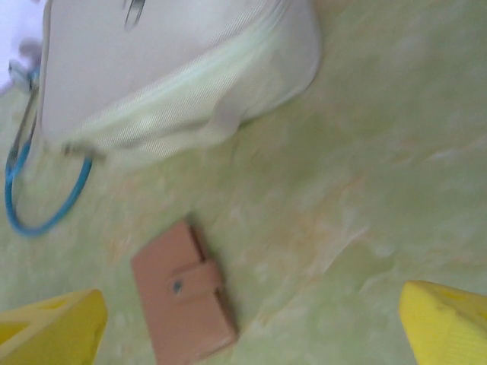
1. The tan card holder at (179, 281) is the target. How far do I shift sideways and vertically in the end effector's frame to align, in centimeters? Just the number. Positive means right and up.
(-5.5, -10.2)
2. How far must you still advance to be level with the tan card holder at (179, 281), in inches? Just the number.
4.6
